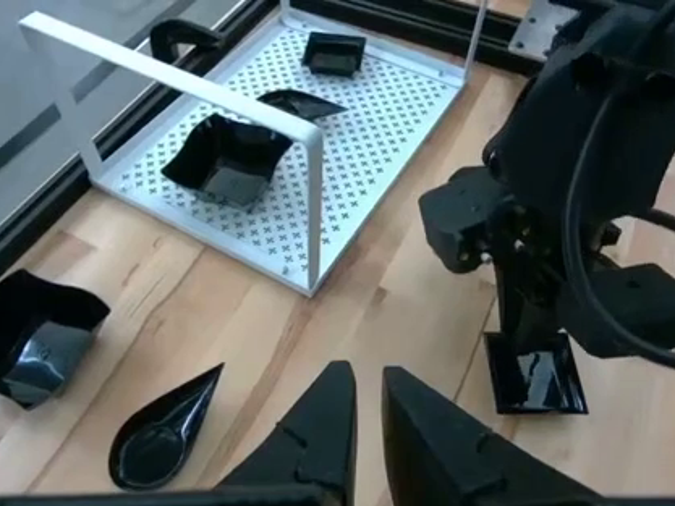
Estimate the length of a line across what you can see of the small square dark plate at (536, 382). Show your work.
Real size ≈ 6.1 cm
Opposite edges: (491, 374), (577, 372)
Size in pixels = √((577 − 491)² + (374 − 372)²) = 86 px
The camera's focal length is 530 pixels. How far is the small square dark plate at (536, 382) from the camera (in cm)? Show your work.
Distance = focal length × real size ÷ size in pixels = 530 × 6.1 ÷ 86 = 37.6 cm
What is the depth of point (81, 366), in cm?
37.6
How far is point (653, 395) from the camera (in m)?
0.37
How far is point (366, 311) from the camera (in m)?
0.40
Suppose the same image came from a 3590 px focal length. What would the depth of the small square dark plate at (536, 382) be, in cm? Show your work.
Distance = focal length × real size ÷ size in pixels = 3590 × 6.1 ÷ 86 = 254.6 cm
